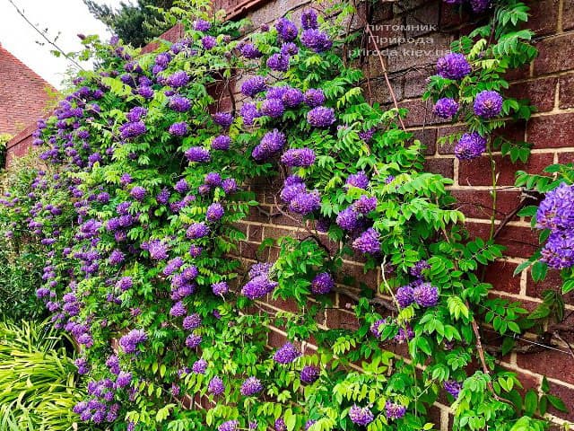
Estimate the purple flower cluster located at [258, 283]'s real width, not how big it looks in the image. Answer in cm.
Roughly 7.0 cm.

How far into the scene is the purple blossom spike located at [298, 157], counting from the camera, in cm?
It's 142.2 cm away.

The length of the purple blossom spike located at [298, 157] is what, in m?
Roughly 0.082 m at its longest.

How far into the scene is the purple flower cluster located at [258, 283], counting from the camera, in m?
Roughly 1.514 m.

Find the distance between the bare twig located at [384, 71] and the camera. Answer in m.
Maybe 1.430 m.

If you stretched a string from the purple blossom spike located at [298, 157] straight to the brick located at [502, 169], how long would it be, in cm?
I get 47.4 cm.

